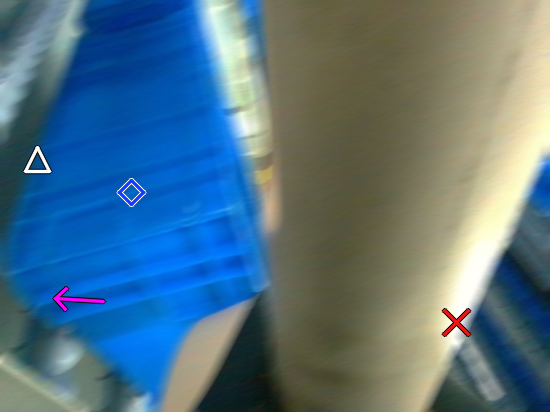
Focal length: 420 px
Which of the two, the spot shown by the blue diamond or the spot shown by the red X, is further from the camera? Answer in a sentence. The spot shown by the blue diamond is more distant.
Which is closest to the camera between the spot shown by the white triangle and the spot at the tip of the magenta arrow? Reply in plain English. The spot at the tip of the magenta arrow, by the look of it.
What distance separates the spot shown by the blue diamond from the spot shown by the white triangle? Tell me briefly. About 11.9 cm.
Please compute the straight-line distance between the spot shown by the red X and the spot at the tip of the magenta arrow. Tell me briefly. About 27.9 cm.
